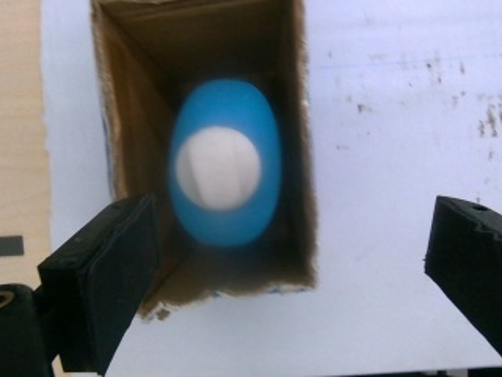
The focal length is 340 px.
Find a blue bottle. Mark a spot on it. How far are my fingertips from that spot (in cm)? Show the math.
Where the fingertips would meet: at (288, 208), depth ≈ 11.2 cm
Blue bottle: at (226, 184), depth ≈ 12.7 cm
Forward = object depth - fingertip depth = 12.7 - 11.2 = 1.5 cm
Right of the fingertips ≈ -2.2 cm
Down from the fingertips ≈ -0.8 cm
Distance = √(forward² + right² + down²) = √(1.5² + (-2.2)² + (-0.8)²) = 2.8 cm
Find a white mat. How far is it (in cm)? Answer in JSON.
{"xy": [427, 110], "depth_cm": 32.3}
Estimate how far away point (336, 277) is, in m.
0.329
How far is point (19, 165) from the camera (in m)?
0.334
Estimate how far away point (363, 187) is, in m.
0.326
